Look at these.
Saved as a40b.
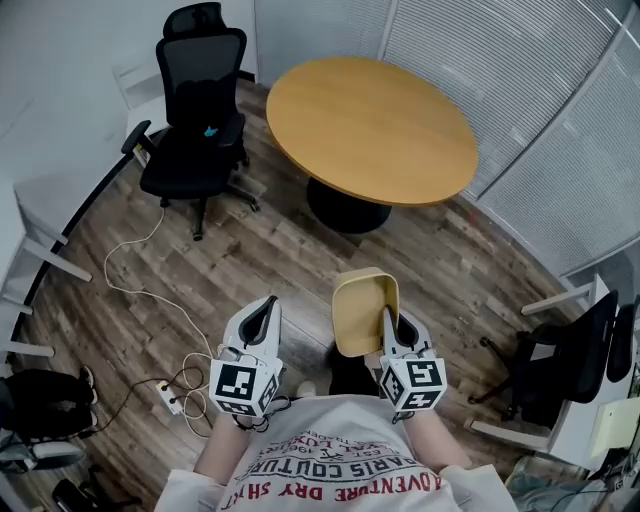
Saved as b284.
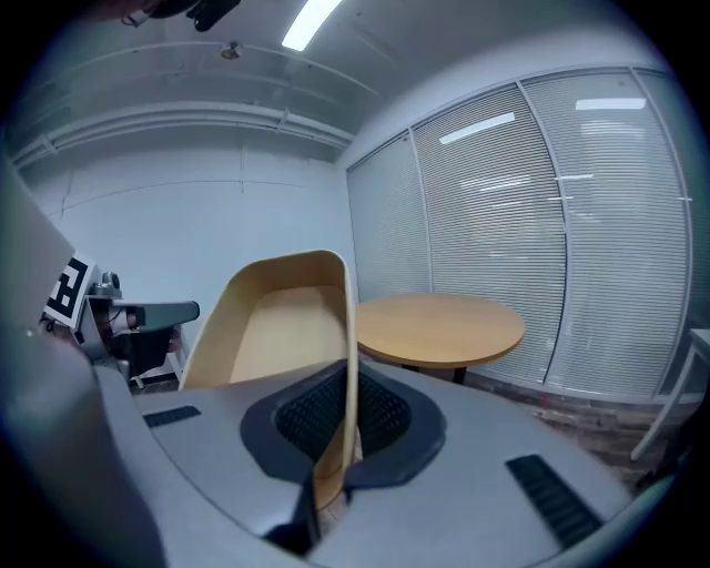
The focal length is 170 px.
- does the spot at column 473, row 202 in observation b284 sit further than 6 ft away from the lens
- No.
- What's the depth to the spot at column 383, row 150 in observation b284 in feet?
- Around 5.3 ft.
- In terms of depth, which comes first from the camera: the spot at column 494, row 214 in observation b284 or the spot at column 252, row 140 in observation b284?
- The spot at column 494, row 214 in observation b284 sits closer.
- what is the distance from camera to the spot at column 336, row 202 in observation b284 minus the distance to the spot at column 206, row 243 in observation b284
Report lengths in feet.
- 2.9 ft behind.
